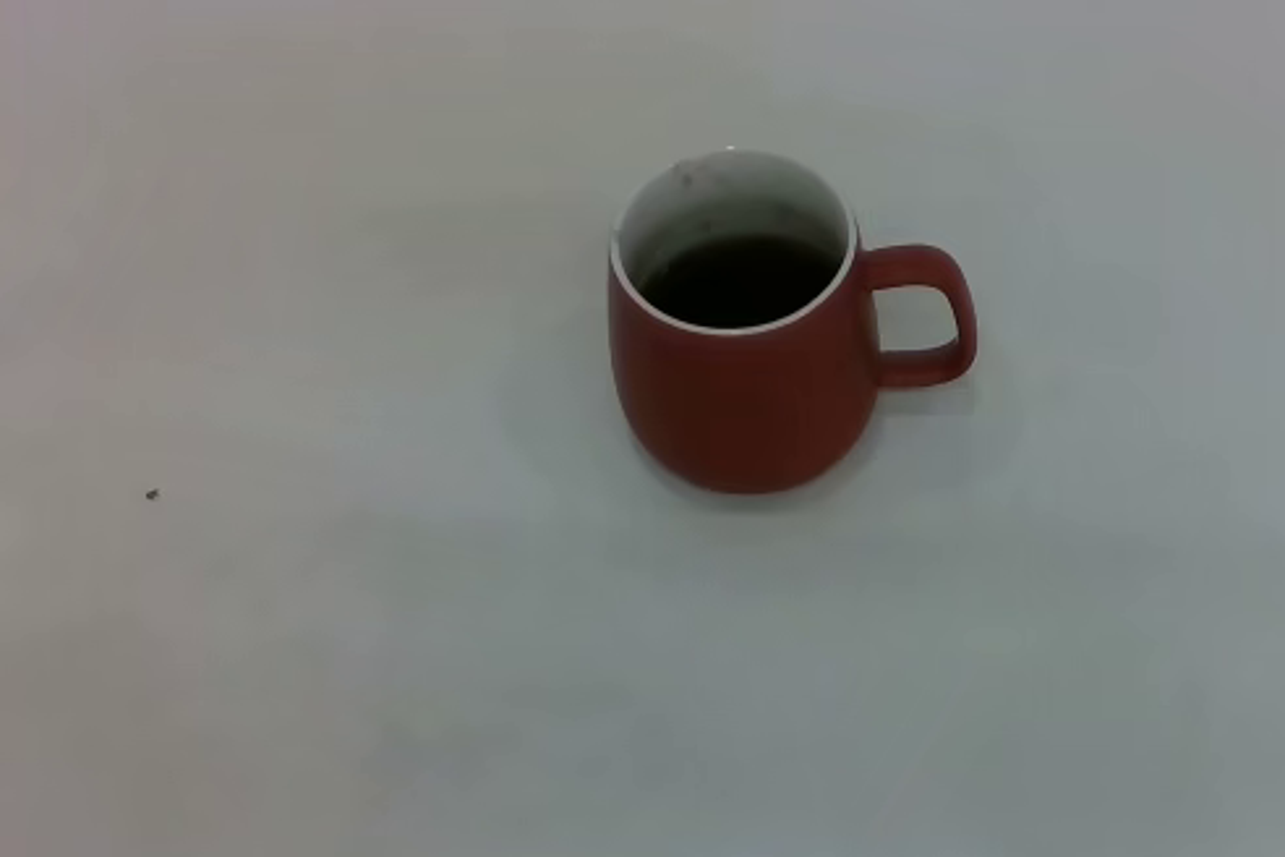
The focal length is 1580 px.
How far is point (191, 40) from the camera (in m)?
0.661
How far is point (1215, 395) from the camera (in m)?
0.584
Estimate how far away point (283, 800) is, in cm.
50.0
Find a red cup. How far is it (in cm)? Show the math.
Position in the image: (740, 406)
Opposite edges: (670, 170), (858, 437)
Span in pixels = sqrt((858 - 670)^2 + (437 - 170)^2) = 327 px
True span ≈ 11.0 cm
Depth = focal length * true span / span in pixels = 1580 * 11.0 / 327 = 53.1 cm
